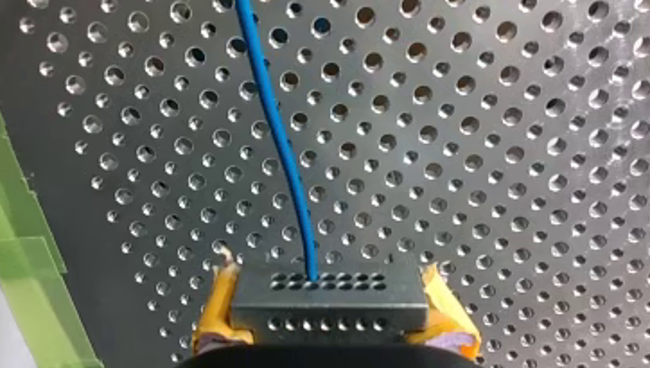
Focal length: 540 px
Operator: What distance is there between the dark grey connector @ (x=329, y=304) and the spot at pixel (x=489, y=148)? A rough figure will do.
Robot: 185 millimetres
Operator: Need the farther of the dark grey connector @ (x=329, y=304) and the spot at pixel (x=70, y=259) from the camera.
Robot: the spot at pixel (x=70, y=259)
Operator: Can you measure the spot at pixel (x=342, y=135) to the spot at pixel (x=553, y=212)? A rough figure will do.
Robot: 122 millimetres
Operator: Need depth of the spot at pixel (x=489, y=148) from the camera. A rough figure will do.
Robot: 272 millimetres
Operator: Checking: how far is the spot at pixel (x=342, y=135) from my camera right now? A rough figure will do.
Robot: 270 millimetres
